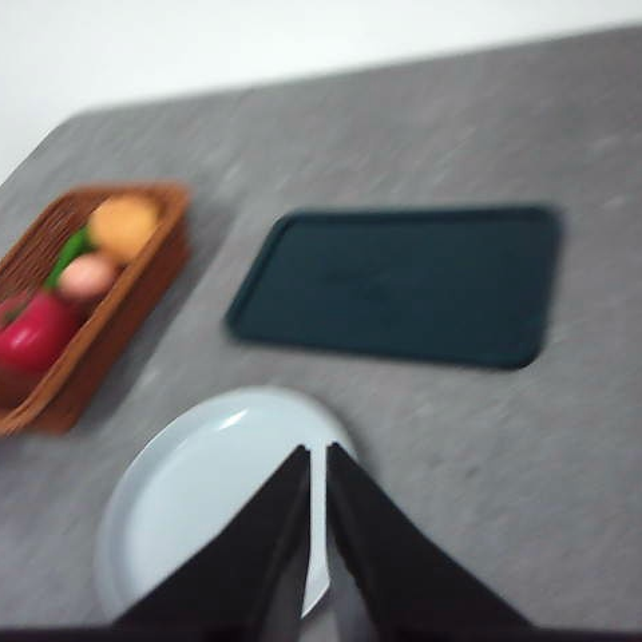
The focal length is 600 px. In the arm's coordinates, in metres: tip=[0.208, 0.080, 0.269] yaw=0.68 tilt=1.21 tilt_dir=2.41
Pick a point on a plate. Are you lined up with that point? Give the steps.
Plate: at (211, 491)
Spot straight below the gripper: below the picture
Error right in the picture ≈ -0.174 m
Error up in the picture ≈ 0.157 m
Picture right, in the arm's axes = (cos(yaw), sin(yaw)) = (cos(0.68), sin(0.68)) = (0.778, 0.629)
Picture up, in the arm's axes = (-sin(yaw), cos(yaw)) = (-0.629, 0.778)
Move = error right · picture right + error up · picture up = -0.174 · (0.778, 0.629) + 0.157 · (-0.629, 0.778) = (-0.234, 0.013) m
Goal = tip + move = (0.208, 0.080) + (-0.234, 0.013) = (-0.026, 0.093) m
Length of the move = √((-0.234)² + 0.013²) = 0.234 m
Lined up (within 0.02 m)? 0.234 ≥ 0.02, so no
